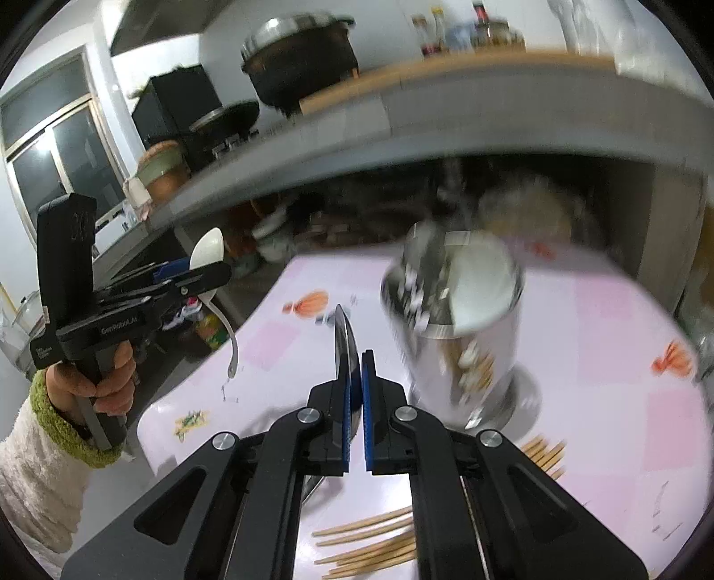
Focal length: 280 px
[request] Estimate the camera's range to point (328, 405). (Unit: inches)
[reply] 3.4
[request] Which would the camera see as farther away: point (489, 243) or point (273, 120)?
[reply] point (273, 120)
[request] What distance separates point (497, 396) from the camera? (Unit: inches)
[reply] 8.0
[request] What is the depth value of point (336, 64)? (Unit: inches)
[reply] 18.6
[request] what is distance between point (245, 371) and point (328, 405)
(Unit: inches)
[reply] 15.2
